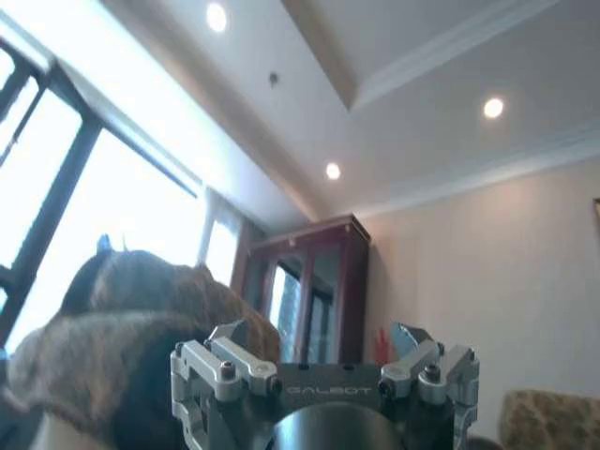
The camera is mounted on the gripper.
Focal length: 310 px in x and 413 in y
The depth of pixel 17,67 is 102.0 inches.
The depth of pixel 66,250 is 106.5 inches.
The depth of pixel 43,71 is 105.2 inches.
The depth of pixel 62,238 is 106.1 inches.
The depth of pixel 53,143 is 106.2 inches.
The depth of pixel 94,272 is 46.9 inches.
